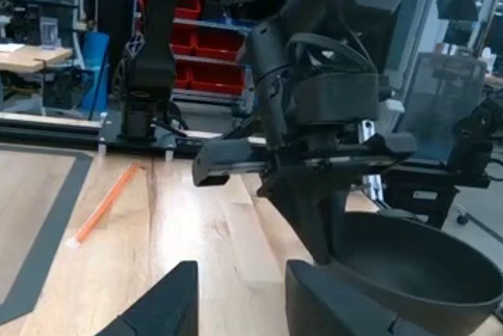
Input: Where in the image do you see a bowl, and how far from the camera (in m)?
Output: [425, 279], 0.406 metres
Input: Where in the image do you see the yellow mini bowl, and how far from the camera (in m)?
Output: There isn't a yellow mini bowl in this view.
